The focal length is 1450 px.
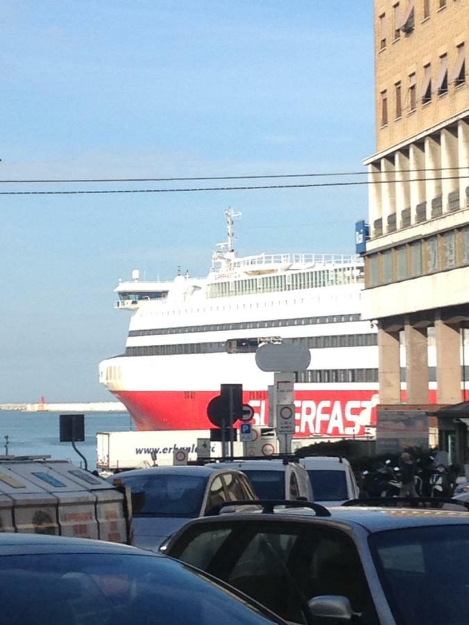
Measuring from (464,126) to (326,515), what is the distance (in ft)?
133

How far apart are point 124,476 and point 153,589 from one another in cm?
979

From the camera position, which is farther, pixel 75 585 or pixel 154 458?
pixel 154 458

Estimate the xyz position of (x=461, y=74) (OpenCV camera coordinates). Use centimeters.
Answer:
(718, -752, 4578)

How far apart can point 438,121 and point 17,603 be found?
45.0 m

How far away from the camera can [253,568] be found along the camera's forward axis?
21.4 ft

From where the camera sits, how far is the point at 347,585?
6031mm

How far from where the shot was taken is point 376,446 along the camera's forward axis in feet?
133

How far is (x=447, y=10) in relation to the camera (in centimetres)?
4694

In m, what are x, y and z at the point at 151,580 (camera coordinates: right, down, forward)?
(-0.26, 0.84, 4.56)

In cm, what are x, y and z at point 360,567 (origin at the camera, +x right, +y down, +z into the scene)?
(52, 105, 595)

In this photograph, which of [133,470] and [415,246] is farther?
[415,246]

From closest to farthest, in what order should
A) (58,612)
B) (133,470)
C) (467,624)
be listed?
(58,612)
(467,624)
(133,470)

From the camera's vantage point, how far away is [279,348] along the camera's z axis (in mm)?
25562

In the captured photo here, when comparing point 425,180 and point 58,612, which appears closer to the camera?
point 58,612

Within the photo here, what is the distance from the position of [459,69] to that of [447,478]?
23858mm

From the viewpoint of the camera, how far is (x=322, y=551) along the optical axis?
626 cm

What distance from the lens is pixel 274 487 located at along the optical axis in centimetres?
1627

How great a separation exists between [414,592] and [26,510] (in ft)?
12.5

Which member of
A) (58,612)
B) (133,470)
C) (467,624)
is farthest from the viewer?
(133,470)

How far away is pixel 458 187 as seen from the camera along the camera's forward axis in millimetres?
47312

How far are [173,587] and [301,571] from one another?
6.11ft

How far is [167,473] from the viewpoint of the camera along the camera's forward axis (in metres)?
14.1
